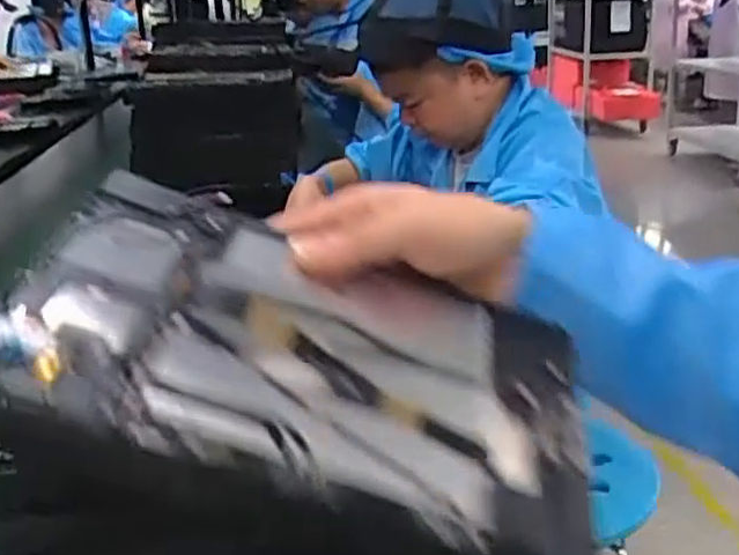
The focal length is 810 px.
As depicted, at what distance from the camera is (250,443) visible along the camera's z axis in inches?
11.64

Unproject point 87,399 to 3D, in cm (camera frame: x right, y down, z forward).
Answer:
(-9.7, 4.2, 28.3)

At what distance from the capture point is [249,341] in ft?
1.103

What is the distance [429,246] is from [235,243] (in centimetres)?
9.5

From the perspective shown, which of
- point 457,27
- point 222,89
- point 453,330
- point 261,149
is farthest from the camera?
point 261,149

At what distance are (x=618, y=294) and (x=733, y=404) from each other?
0.087 metres

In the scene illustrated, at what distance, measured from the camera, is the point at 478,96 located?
3.088ft

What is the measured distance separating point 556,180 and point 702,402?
44.5 cm

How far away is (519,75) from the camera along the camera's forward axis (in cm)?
93.9

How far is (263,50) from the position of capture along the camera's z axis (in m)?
1.381

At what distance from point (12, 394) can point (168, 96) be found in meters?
0.988

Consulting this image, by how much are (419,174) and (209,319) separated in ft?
2.635

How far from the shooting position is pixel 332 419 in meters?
0.321

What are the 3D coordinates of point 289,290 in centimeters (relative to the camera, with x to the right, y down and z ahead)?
(-3.6, 0.5, 36.6)

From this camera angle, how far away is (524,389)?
1.180 feet

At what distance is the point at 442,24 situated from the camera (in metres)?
0.904

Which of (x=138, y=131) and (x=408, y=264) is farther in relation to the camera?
(x=138, y=131)

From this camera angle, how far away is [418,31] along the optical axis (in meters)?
0.913

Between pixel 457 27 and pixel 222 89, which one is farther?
pixel 222 89

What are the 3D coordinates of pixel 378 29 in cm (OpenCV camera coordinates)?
(1.1, -28.7, 91.4)

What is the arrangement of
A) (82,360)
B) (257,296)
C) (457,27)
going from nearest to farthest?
(82,360)
(257,296)
(457,27)

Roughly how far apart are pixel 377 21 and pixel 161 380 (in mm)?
701
